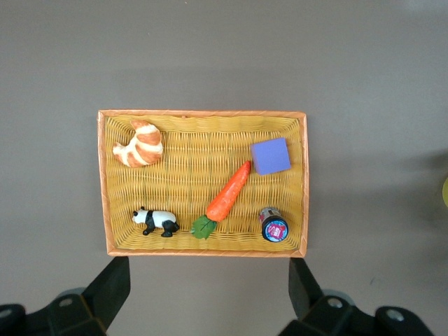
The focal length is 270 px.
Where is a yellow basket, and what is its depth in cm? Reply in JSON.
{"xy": [207, 143], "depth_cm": 57.1}
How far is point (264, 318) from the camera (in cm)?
61.2
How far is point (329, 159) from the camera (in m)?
0.58
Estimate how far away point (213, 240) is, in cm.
56.4
